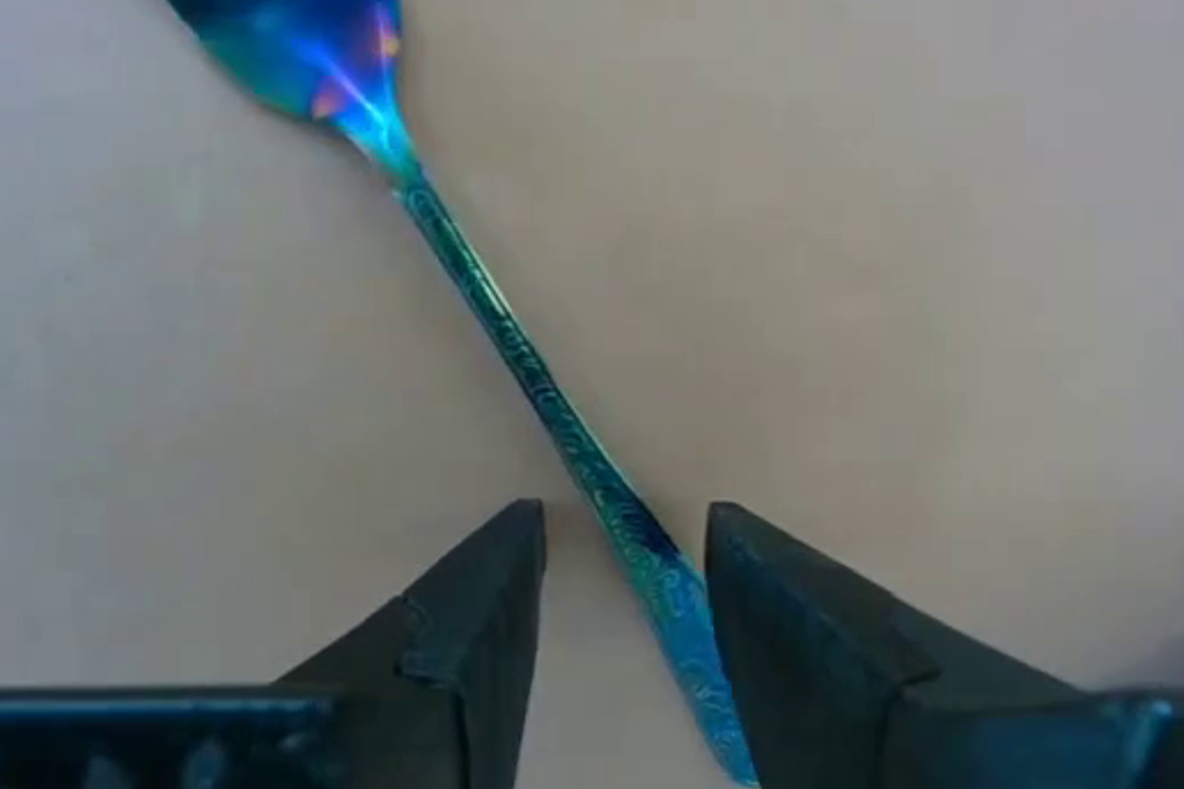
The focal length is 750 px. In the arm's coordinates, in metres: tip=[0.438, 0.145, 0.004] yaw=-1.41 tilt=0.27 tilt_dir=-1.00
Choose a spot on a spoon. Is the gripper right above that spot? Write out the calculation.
Spoon: at (301, 37)
Where the gripper would land: (623, 533)
Gap right in the image ≈ -0.039 m
Gap up in the image ≈ 0.064 m
Image right, in the arm's axes = (cos(yaw), sin(yaw)) = (cos(-1.41), sin(-1.41)) = (0.160, -0.987)
Image up, in the arm's axes = (-sin(yaw), cos(yaw)) = (0.987, 0.160)
Move = gap right * image right + gap up * image up = -0.039 * (0.160, -0.987) + 0.064 * (0.987, 0.160) = (0.057, 0.049) m
Target = tip + move = (0.438, 0.145) + (0.057, 0.049) = (0.495, 0.194) m
Distance to move = sqrt(0.057^2 + 0.049^2) = 0.075 m
Lined up (within 0.02 m)? 0.075 >= 0.02, so no
